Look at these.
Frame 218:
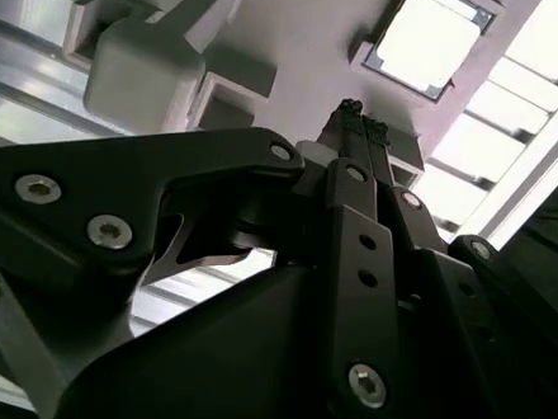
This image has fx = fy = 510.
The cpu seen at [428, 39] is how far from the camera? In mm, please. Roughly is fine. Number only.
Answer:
249
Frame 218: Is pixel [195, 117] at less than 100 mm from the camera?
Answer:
no
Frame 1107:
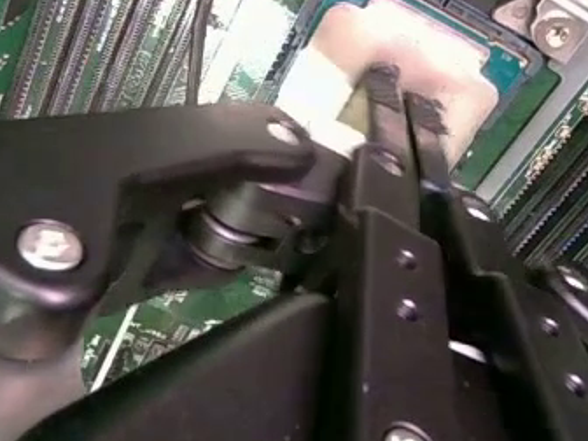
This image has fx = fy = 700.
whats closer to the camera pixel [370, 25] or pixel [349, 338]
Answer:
pixel [349, 338]
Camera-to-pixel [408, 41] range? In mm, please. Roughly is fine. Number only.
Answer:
145
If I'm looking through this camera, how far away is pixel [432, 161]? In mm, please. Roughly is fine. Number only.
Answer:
131
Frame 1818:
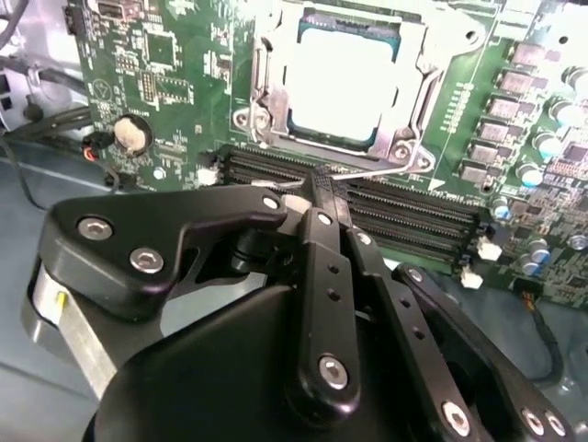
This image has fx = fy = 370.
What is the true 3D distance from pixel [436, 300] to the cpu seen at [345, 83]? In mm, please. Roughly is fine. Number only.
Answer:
99
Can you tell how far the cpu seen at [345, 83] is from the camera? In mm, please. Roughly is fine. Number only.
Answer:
158
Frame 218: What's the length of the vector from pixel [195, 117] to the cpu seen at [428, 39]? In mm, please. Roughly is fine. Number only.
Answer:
127
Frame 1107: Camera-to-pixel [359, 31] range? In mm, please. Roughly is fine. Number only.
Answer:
144
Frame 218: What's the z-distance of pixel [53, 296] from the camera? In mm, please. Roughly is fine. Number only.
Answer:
73
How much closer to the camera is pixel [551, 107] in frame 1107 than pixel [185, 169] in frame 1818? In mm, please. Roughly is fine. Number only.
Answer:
64
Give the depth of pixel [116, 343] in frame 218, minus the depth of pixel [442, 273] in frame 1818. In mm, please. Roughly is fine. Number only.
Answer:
-129
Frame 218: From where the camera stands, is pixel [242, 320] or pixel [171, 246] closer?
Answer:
pixel [242, 320]
